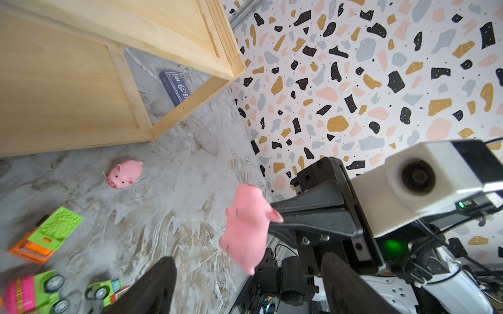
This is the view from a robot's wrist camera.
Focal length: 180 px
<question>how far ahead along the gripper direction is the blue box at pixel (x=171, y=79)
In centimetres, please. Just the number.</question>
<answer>39</answer>
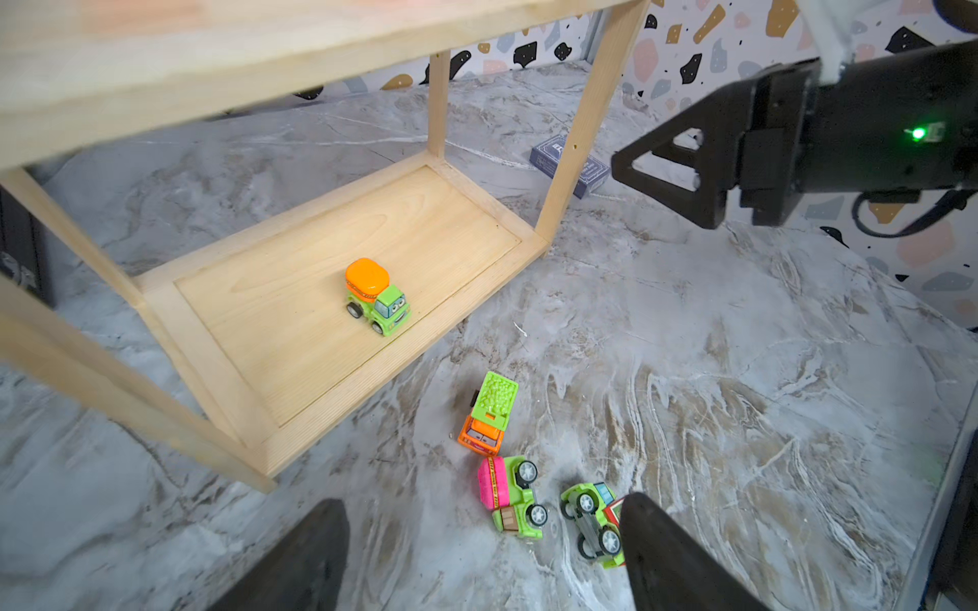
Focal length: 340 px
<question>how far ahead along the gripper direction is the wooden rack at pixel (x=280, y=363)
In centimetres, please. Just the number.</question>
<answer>14</answer>
